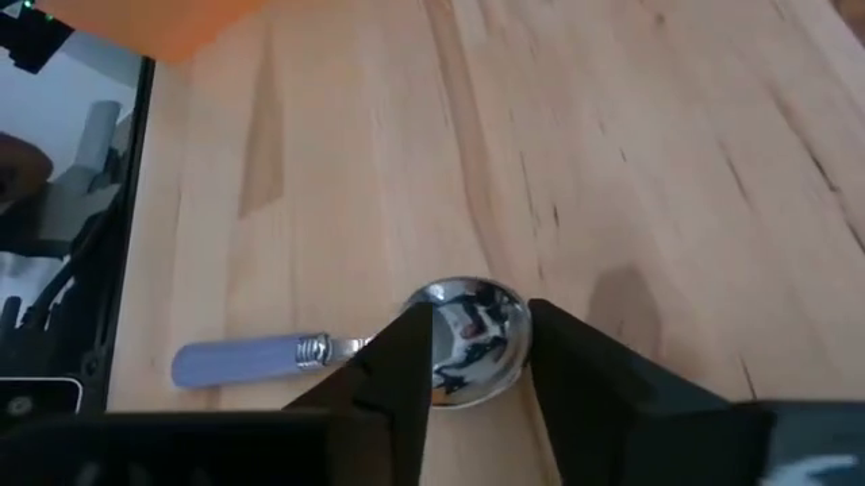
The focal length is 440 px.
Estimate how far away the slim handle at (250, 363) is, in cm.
16.8
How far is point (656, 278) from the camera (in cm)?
10.4
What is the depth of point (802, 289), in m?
0.09
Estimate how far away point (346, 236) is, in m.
0.16
